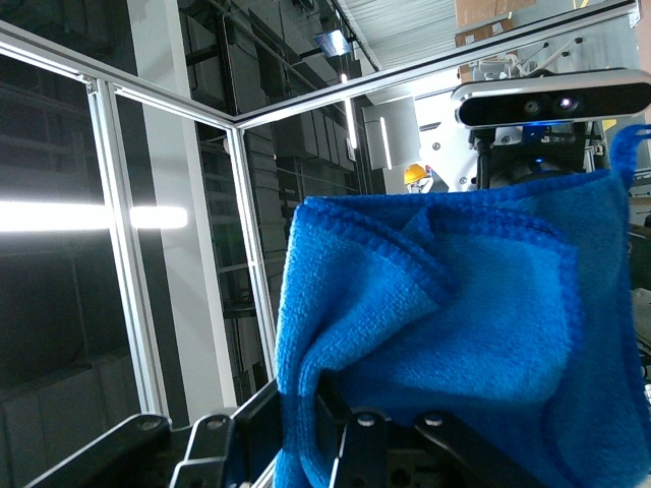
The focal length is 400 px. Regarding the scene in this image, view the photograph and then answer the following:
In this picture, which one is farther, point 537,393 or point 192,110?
point 192,110

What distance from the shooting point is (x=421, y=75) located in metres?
1.125

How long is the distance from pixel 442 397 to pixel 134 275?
874mm

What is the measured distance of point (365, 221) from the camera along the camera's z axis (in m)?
0.122

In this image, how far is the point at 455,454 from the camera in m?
0.089

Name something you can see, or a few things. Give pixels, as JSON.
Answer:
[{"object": "blown-out light strip", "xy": [92, 218]}]

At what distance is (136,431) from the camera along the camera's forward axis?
10.2 cm

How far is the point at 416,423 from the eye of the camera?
10.1 centimetres

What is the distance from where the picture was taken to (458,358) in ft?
0.391

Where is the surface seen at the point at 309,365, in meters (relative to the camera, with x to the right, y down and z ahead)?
(-0.006, 0.037, 0.121)

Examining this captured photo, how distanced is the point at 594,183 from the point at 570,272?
34 mm

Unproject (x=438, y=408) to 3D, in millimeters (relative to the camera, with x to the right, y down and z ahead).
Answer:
(34, 50, 119)

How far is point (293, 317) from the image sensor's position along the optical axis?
0.121 metres

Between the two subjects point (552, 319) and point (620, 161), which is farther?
point (620, 161)

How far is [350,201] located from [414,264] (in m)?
0.030

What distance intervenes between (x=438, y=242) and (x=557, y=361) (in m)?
0.049

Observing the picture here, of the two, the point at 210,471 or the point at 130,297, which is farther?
the point at 130,297

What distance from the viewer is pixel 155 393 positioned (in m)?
0.858
